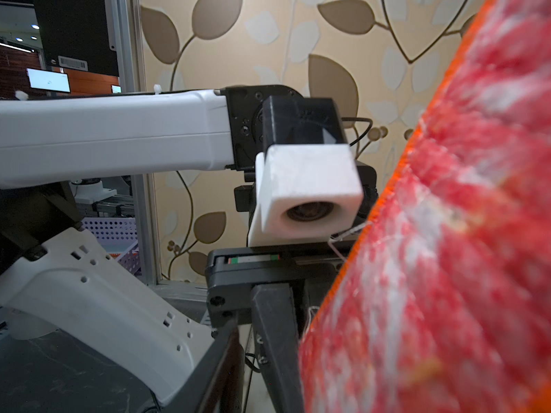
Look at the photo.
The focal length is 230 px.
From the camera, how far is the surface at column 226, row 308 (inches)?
Roughly 5.0 in from the viewpoint.
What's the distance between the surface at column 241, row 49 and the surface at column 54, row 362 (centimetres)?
About 64.3 cm apart.
